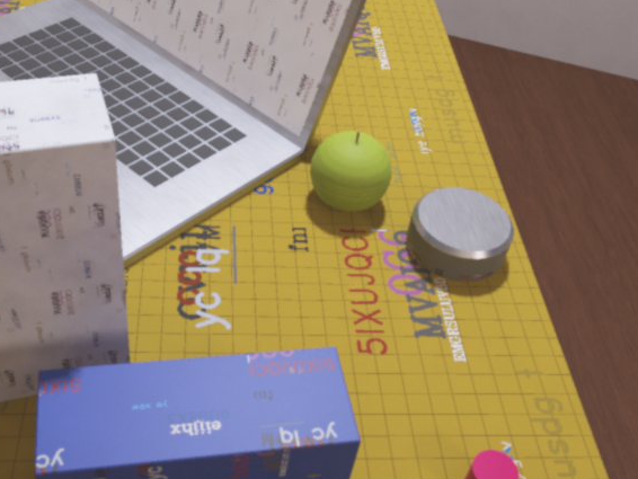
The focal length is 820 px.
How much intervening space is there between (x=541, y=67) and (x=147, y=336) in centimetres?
238.1

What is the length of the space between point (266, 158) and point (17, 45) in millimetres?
294

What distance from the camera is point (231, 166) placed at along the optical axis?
0.732 metres

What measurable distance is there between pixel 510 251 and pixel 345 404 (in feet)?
0.978

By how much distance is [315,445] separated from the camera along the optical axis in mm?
449

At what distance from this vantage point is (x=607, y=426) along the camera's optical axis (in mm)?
1731

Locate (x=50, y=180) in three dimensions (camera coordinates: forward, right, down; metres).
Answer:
(0.433, -0.142, -0.031)

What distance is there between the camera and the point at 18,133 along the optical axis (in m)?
0.423

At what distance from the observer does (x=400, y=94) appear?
86.7cm

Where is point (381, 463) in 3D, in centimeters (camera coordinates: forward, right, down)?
(55.0, 4.2, 15.1)

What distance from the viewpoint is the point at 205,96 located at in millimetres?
802

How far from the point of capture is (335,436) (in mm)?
454

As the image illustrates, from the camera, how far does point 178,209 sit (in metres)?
0.684

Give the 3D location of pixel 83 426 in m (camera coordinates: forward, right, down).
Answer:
(0.439, -0.127, 0.101)

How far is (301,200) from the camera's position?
0.730 metres

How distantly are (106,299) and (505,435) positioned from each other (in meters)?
0.291
